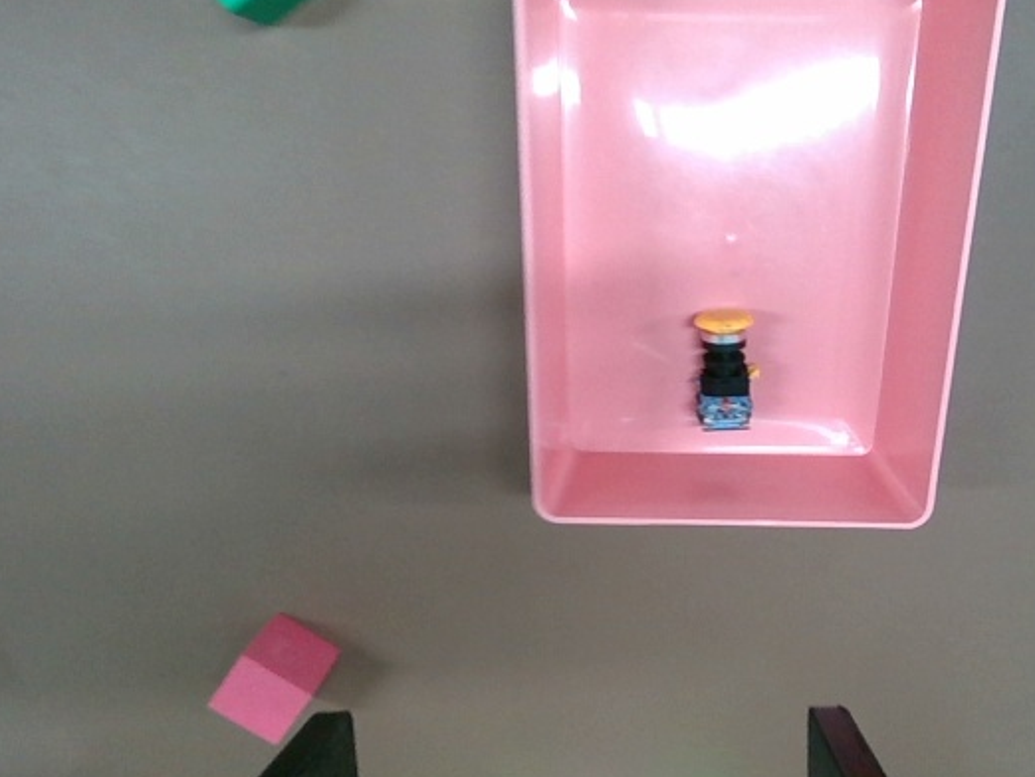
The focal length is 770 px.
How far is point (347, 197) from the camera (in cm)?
50.8
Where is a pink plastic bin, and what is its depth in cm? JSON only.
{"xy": [754, 135], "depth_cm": 48.7}
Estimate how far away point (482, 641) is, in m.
0.619
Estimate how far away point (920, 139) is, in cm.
46.7
